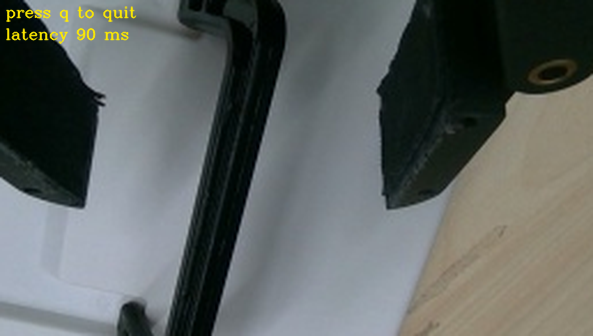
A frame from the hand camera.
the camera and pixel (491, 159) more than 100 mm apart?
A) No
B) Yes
B
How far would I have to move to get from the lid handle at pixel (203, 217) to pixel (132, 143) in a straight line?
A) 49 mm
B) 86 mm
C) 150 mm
A
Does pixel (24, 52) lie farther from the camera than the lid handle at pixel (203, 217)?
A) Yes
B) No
B
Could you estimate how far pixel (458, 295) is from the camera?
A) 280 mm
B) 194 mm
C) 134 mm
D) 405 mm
B
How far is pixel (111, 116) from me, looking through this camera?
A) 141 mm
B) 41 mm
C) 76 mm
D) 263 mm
A
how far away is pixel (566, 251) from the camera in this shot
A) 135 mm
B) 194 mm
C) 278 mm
B
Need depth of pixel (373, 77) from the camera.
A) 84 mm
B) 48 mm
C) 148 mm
C
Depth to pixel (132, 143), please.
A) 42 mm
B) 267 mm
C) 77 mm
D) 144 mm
D
